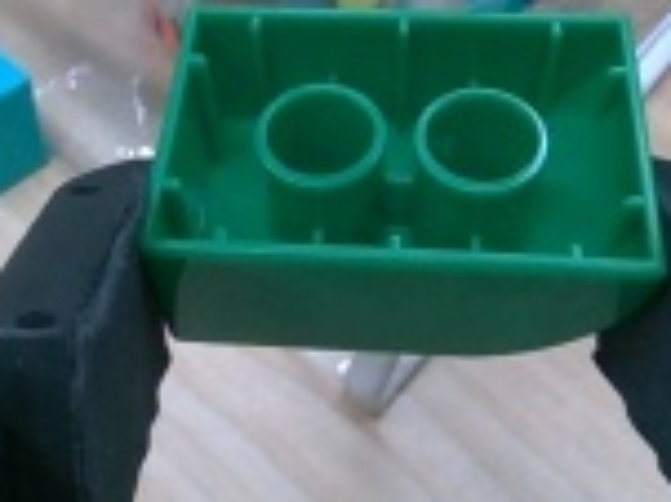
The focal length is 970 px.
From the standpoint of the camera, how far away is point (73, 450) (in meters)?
0.068

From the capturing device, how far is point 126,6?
0.299 meters

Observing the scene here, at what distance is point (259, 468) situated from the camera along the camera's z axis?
0.210 meters

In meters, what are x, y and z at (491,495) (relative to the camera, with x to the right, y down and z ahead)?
(0.032, 0.051, 0.210)

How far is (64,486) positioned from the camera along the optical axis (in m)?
0.068

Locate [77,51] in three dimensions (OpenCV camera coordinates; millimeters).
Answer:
(-78, -60, 286)

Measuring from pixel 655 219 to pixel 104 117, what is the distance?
0.213 meters

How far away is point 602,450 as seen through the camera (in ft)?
0.716

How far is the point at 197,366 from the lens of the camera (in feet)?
0.737

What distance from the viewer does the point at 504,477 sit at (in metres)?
0.213

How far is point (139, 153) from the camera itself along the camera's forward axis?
0.263 m

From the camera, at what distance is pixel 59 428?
67 mm

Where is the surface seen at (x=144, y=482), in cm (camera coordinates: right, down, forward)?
(-4.0, 4.8, 20.7)
